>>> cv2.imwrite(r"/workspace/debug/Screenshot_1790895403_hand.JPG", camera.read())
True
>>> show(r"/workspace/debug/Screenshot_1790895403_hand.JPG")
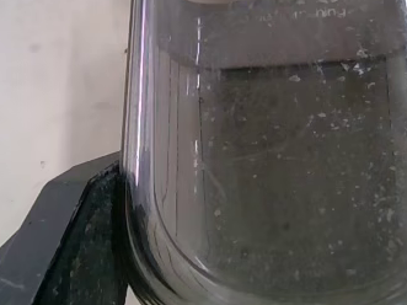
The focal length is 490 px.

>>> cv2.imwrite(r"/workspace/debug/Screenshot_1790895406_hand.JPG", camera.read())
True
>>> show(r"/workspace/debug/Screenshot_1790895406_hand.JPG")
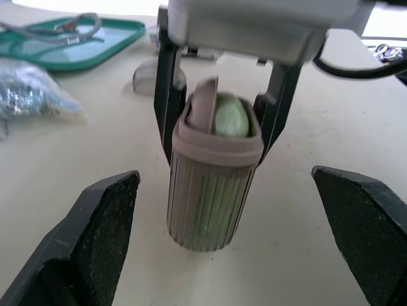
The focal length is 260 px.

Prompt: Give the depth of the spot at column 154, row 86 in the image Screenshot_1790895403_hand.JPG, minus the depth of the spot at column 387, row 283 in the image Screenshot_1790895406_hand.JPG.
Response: 0.028 metres

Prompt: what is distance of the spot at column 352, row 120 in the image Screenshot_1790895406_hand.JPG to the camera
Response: around 0.271 metres

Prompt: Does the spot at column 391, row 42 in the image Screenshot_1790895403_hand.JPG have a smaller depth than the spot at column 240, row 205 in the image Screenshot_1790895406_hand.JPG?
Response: yep

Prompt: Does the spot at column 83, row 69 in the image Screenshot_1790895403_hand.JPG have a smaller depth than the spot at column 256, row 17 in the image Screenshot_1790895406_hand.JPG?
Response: nope

